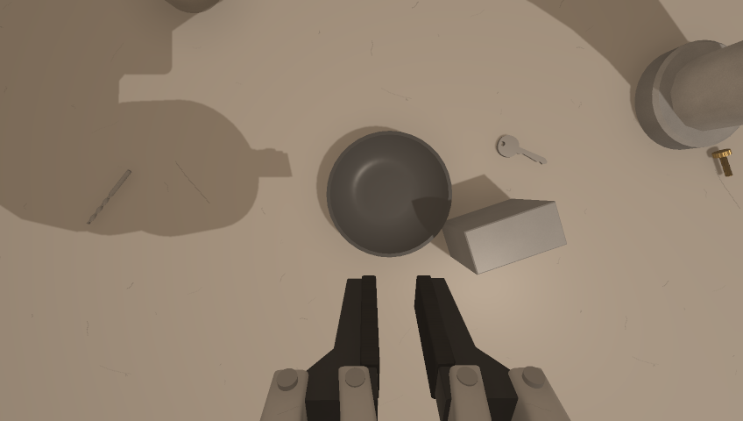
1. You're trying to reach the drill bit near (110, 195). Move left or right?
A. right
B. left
B.
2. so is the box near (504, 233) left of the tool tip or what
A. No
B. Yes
A.
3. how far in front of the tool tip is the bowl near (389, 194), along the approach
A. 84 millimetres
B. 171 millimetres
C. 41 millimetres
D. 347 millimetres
B.
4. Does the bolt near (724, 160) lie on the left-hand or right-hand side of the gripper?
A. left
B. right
B.
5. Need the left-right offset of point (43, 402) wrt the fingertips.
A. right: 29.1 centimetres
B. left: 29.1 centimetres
B.
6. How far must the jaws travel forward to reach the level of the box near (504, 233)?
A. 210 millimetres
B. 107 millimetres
B.
